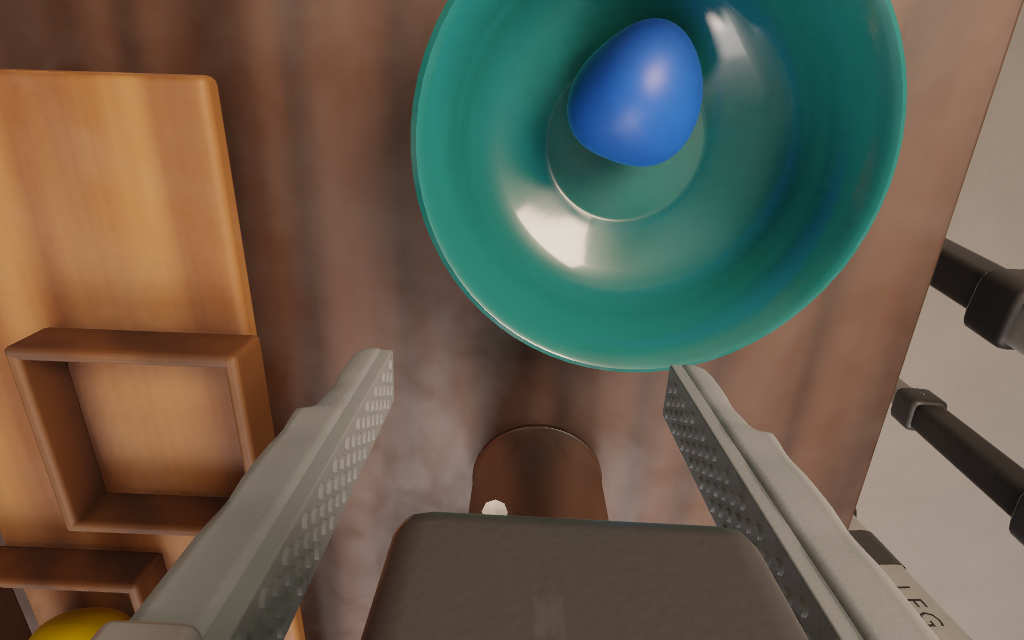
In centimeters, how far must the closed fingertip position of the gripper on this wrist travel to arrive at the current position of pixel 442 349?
10.7

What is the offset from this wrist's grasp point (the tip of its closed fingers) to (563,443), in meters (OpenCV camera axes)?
(0.020, 0.041, 0.103)

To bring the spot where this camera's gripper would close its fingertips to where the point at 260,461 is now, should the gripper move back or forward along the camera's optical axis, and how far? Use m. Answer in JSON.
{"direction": "back", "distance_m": 0.060}

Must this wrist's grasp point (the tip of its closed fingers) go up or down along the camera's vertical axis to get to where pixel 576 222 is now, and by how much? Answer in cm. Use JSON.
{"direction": "up", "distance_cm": 5.9}

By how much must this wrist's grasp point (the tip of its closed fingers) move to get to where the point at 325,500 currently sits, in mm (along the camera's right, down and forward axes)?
(-42, 16, -59)

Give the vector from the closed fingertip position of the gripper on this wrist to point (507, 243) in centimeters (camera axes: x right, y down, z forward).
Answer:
(-0.7, -4.9, 5.4)

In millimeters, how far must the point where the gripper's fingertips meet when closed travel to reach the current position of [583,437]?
127

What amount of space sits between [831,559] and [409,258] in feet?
0.653

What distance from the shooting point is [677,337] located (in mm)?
208

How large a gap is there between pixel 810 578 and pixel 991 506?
1518 mm

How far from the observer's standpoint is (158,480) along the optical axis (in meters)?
0.240

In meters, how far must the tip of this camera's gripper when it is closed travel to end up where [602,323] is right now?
0.061

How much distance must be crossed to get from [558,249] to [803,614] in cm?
16.5

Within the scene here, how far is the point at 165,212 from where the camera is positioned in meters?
0.195

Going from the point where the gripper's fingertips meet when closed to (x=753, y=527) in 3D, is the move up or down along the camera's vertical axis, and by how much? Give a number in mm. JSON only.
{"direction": "down", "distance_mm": 20}

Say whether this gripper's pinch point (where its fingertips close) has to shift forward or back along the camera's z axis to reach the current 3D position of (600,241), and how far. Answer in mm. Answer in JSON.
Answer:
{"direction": "forward", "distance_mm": 66}

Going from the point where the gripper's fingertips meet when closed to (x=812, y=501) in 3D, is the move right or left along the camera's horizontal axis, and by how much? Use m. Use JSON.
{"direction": "right", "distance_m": 0.051}

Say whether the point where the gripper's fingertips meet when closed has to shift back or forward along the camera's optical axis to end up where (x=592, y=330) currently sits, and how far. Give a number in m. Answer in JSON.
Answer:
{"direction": "forward", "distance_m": 0.046}

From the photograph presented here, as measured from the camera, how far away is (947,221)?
23.8 centimetres

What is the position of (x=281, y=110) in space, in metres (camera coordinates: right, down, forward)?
(-0.094, -0.085, 0.228)
